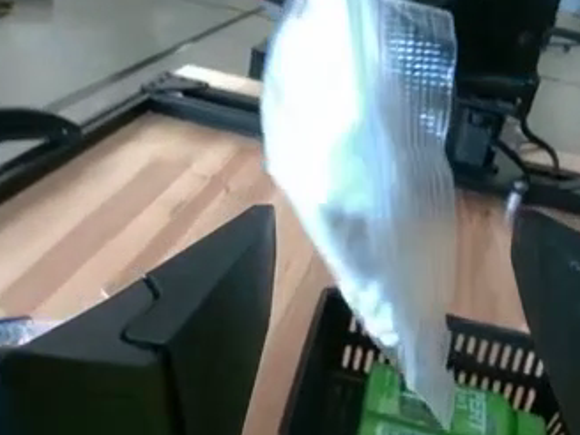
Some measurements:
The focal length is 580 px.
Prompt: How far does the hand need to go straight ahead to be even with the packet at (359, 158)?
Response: 0.016 metres.

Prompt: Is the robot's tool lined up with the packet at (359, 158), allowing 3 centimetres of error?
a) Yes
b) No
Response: a)

